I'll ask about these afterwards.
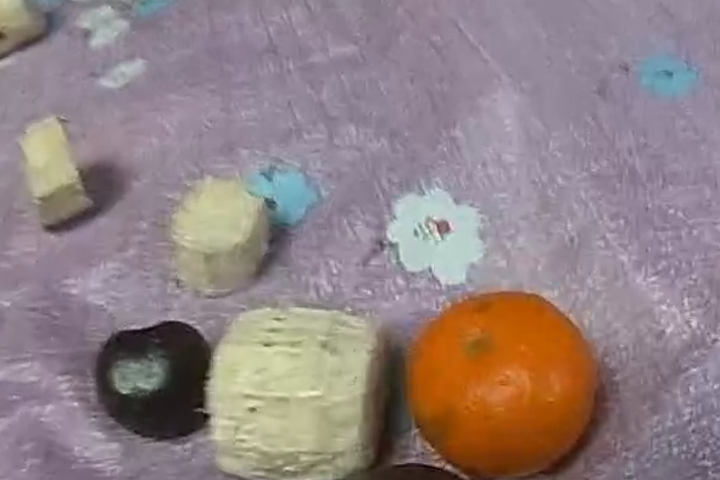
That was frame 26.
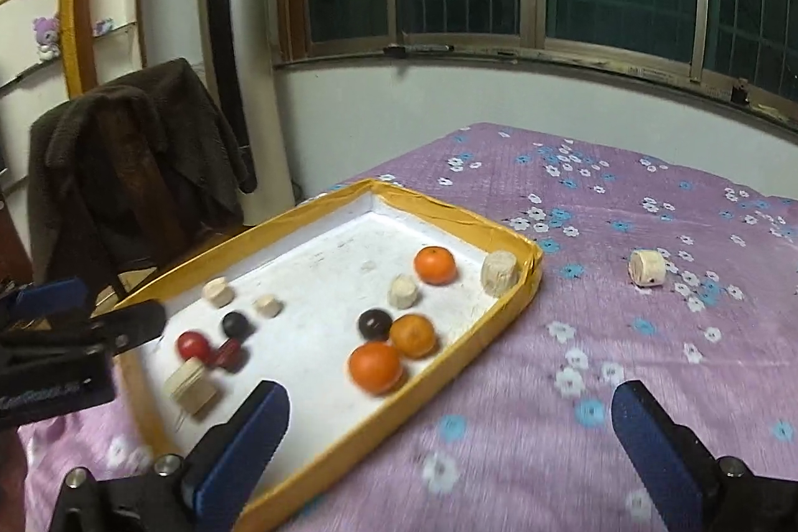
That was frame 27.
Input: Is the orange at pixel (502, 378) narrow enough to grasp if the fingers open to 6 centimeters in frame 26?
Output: Yes.
